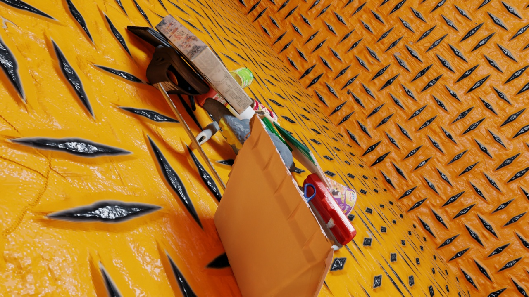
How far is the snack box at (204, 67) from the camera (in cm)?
78.6
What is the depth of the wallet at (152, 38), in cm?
90.0
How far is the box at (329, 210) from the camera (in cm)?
99.0
